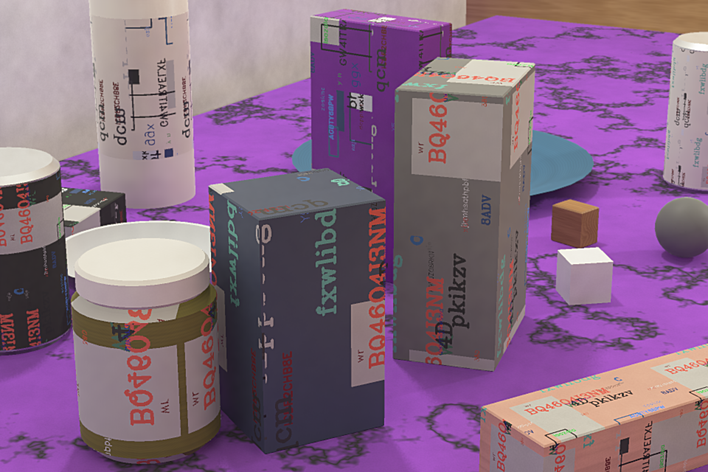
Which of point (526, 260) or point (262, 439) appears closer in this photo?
point (262, 439)

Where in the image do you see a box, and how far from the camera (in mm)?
[299, 306], 687 mm

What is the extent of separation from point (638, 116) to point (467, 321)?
0.645 m

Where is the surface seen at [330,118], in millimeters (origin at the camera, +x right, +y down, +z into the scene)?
(-16, -79, 931)

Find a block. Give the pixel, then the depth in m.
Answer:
(574, 223), 0.998 m

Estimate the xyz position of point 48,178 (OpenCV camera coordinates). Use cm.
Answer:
(-17.8, -3.4, 80.5)

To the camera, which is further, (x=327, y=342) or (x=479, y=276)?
(x=479, y=276)

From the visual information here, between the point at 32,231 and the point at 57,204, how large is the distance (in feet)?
0.083

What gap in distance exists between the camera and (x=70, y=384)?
784 millimetres

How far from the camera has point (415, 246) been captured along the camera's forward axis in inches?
31.06

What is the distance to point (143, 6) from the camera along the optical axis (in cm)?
104.3

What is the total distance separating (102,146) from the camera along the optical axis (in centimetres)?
109.4

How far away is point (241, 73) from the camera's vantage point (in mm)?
1529

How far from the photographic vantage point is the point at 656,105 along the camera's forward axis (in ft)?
4.665

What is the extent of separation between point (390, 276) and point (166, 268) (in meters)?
0.281

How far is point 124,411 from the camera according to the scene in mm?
679

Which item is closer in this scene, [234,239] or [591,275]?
[234,239]

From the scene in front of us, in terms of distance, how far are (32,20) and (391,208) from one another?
0.485 m

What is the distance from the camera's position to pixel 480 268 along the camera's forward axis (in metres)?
0.781
